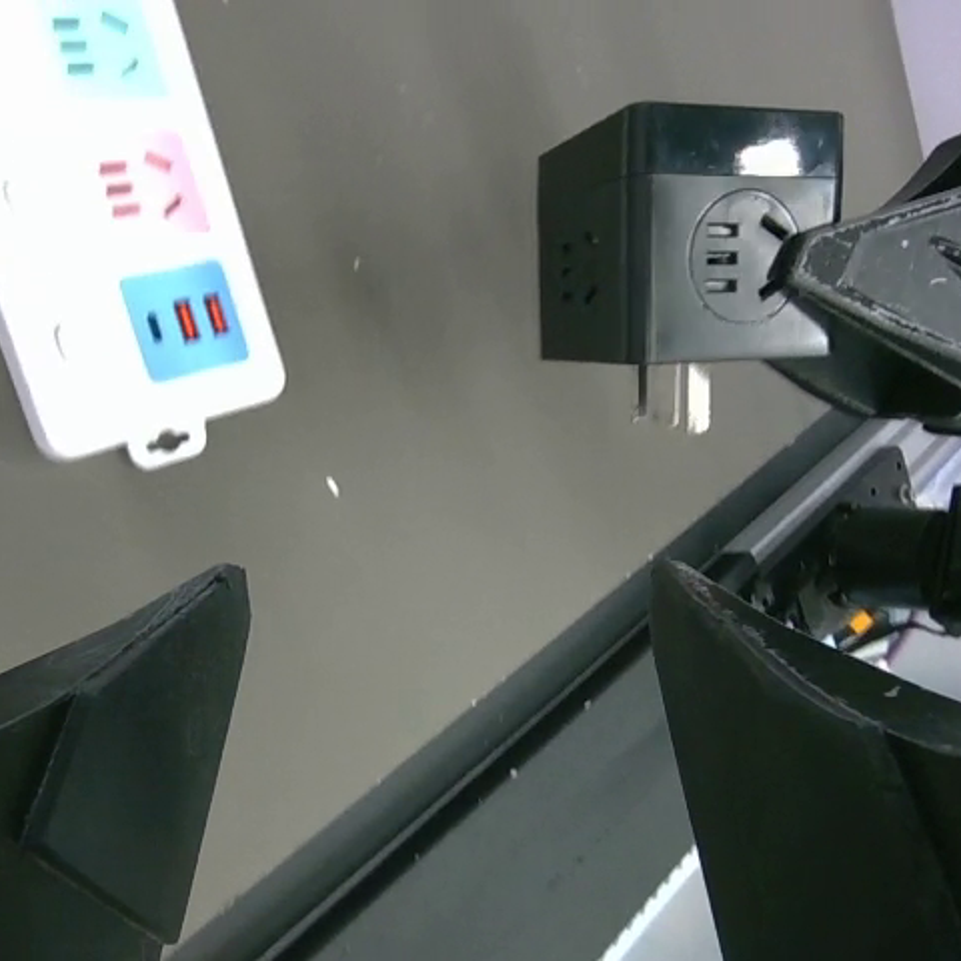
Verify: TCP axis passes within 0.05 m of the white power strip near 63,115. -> No.
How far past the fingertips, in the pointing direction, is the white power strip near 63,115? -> 6 in.
